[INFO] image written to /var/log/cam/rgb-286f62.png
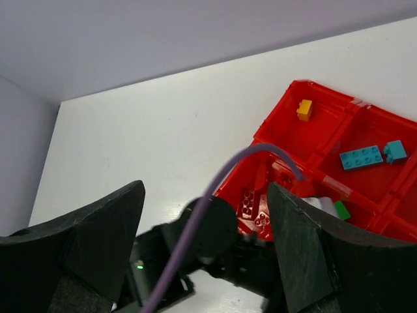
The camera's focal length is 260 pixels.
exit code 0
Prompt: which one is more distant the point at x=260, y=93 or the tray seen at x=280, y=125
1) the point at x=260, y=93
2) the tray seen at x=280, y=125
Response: 1

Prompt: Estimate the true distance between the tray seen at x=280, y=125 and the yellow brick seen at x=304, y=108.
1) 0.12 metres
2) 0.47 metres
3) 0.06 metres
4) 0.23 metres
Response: 3

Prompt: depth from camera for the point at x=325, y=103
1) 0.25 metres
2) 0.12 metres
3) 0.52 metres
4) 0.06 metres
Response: 3

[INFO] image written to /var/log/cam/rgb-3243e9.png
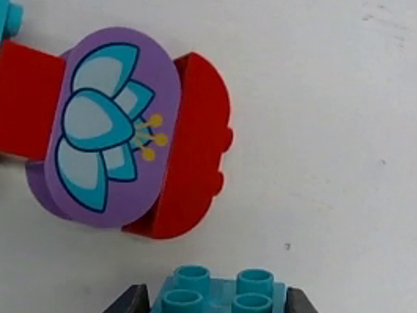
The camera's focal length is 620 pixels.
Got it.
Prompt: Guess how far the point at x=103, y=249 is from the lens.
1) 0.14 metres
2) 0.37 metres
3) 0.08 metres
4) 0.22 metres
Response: 4

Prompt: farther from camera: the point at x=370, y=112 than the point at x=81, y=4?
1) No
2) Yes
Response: 2

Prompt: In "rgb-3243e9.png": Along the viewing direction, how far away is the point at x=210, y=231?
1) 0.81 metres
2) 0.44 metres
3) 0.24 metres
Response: 3

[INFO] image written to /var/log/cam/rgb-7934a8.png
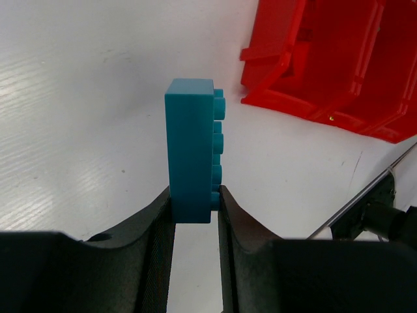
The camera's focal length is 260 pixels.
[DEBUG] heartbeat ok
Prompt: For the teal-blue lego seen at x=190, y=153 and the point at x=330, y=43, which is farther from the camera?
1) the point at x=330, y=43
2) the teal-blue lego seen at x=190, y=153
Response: 1

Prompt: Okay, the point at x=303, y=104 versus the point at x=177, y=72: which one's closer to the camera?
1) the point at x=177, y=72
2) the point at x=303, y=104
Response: 1

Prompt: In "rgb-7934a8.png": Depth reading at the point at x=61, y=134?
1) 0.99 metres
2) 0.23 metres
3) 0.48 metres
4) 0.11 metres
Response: 2

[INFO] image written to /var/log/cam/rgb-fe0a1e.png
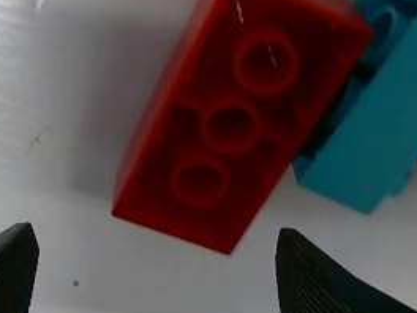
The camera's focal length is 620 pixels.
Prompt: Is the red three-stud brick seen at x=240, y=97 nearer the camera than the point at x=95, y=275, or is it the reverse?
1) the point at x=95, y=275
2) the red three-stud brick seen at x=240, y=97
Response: 2

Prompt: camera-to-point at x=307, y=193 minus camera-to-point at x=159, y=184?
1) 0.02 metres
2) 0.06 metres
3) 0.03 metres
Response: 3

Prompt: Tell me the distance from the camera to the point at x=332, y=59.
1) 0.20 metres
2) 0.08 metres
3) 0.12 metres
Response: 3

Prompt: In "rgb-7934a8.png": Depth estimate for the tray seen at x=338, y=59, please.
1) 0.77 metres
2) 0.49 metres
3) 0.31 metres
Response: 3

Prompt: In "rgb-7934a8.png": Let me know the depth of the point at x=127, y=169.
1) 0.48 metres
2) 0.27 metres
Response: 2

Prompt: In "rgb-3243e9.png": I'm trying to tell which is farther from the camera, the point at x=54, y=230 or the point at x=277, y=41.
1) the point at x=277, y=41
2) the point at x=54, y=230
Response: 1

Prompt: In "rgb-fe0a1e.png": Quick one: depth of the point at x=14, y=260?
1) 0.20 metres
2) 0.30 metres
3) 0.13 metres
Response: 3

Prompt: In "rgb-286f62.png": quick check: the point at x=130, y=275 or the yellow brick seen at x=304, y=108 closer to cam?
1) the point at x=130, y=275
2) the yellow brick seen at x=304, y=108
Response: 1

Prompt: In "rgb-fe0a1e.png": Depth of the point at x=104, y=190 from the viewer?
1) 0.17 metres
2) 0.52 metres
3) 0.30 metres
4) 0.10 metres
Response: 1

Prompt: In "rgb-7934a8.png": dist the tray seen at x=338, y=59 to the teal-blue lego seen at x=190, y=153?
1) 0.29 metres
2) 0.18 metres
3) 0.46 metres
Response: 1

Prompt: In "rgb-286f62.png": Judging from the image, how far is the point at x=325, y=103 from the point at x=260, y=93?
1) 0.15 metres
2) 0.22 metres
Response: 1

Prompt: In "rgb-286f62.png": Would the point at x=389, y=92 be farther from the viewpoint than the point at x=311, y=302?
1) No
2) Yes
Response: 2

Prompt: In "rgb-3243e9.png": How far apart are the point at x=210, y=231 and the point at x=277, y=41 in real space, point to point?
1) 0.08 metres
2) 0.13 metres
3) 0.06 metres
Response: 1

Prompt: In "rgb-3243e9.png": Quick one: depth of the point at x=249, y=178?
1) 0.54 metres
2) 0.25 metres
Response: 2

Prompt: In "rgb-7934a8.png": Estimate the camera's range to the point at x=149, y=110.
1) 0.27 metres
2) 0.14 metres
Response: 1

